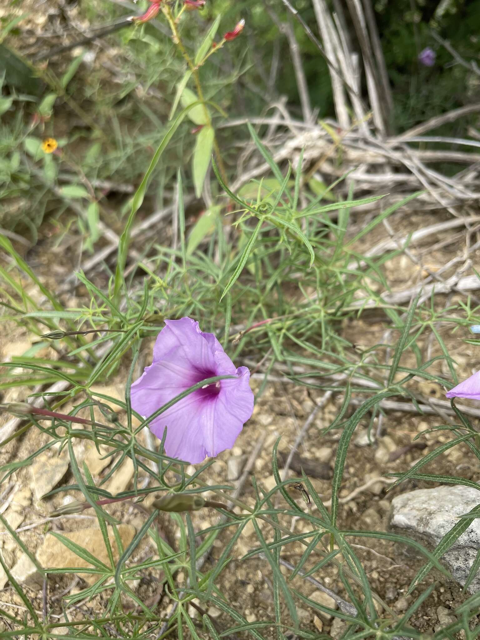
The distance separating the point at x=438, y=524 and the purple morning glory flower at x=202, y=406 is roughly 13 centimeters.
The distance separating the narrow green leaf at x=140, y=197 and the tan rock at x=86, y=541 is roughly 19 centimeters.
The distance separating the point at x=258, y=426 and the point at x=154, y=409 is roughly 8 centimeters.
